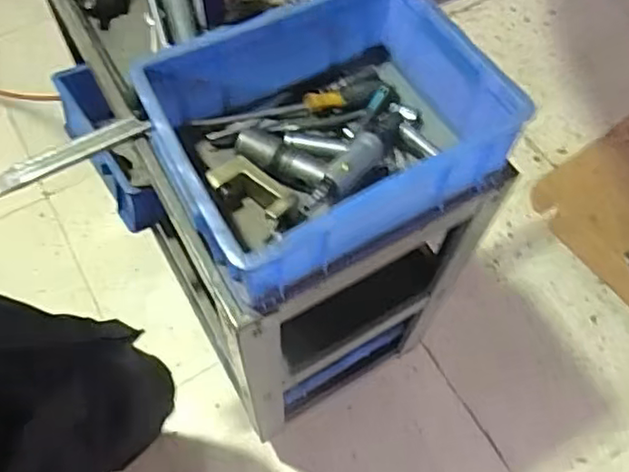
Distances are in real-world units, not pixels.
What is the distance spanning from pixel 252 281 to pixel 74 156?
0.822 feet

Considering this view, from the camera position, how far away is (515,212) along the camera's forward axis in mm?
1540

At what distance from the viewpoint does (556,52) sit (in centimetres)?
172.5

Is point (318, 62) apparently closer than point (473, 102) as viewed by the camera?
No

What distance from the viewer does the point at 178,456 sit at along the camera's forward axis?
1278 mm

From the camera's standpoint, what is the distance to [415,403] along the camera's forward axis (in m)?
1.325

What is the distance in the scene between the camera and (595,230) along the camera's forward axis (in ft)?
4.887

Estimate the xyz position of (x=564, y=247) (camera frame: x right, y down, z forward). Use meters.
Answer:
(0.581, 0.022, 1.470)

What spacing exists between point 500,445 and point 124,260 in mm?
908

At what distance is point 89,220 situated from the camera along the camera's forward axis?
1500 mm

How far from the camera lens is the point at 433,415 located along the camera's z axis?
132.1 cm

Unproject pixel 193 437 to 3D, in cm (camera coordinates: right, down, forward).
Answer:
(-24.0, 39.6, 129.3)

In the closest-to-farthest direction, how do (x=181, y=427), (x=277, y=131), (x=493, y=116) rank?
(x=493, y=116)
(x=277, y=131)
(x=181, y=427)

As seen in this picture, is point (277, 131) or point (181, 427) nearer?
point (277, 131)

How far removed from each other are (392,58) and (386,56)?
11 millimetres

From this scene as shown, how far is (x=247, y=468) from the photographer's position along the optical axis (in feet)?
4.182

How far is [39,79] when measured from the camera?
5.536 feet

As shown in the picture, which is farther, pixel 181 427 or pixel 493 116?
pixel 181 427

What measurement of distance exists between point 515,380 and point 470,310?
16.7 cm

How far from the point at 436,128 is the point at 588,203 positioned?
91.9 cm

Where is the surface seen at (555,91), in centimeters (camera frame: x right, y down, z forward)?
(65.3, -39.7, 167.6)

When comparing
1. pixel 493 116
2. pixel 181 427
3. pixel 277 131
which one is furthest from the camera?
pixel 181 427

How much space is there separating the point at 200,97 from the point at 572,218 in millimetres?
1103
